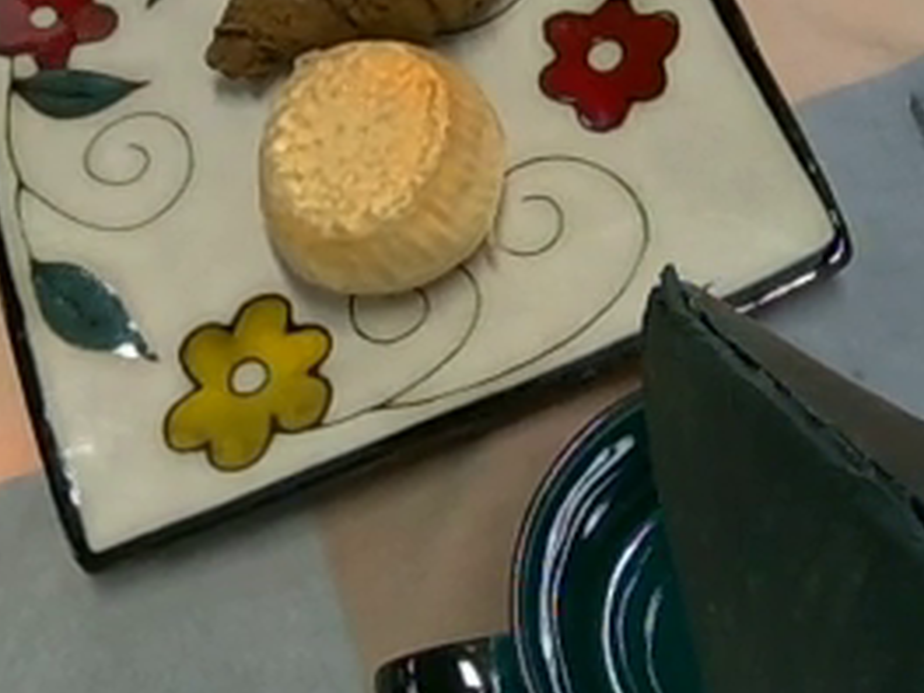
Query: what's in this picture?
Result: a flower-painted plate holding a round golden item and a brown one sits beside a shiny dark teal dish with a handle, with a dark gripper finger in front.
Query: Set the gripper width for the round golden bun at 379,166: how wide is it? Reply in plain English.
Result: For the round golden bun at 379,166, the width is 6.2 cm.
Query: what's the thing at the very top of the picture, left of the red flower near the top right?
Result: a brown, rough-looking lumpy item
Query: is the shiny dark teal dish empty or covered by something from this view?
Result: it's partly covered from view by the dark gripper finger.
